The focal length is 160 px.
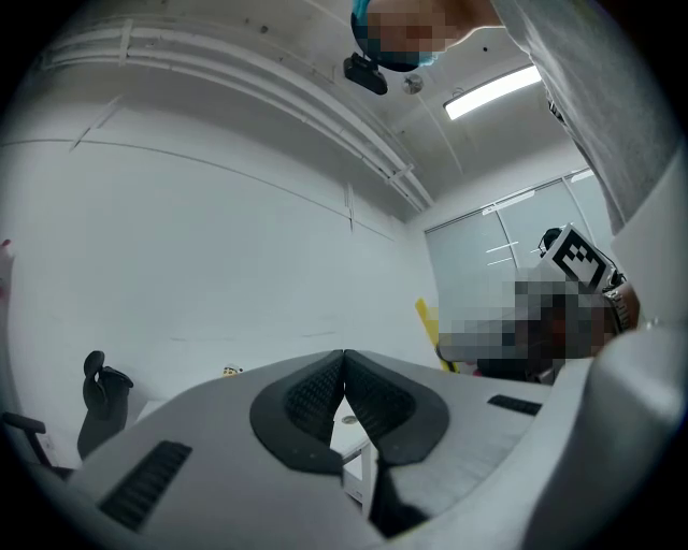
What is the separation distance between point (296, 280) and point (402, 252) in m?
1.614

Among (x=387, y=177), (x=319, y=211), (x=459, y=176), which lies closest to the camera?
(x=319, y=211)

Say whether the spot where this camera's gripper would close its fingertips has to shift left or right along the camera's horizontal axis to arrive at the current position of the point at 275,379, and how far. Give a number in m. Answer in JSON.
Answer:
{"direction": "left", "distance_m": 0.042}

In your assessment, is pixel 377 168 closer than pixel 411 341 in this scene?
Yes

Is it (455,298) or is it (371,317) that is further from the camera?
(455,298)

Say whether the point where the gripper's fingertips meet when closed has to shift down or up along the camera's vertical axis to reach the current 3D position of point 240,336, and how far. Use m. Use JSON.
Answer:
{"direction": "down", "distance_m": 0.268}

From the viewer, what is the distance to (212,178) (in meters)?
0.754

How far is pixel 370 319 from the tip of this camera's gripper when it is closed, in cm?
132.9

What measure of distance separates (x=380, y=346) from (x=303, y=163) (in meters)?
1.849

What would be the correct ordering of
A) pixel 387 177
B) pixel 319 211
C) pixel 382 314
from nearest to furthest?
pixel 319 211
pixel 382 314
pixel 387 177

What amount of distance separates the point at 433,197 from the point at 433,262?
103.9cm

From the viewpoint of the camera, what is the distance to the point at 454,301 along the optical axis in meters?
1.758

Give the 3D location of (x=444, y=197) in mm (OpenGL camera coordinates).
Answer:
(1489, 1129, -2018)

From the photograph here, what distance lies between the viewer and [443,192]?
2.037 m

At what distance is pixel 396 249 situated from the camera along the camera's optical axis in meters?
2.020

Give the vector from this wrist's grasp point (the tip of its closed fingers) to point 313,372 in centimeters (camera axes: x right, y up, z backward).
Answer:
(-2.4, -0.1, 2.9)

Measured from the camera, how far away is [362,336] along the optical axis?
1.266 m

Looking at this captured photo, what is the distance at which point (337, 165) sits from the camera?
170.3 centimetres

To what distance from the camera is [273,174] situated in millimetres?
1081

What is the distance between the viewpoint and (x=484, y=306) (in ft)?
4.858

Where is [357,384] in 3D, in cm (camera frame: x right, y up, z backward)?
(0.9, -6.8, -8.9)

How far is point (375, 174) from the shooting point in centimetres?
219.0

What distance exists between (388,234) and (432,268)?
76.9cm

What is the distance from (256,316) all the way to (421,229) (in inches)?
92.97

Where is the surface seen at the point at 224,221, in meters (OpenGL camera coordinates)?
(-0.677, 0.298, -0.780)

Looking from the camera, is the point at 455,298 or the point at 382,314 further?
the point at 455,298

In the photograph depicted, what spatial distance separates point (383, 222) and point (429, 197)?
82.4 centimetres
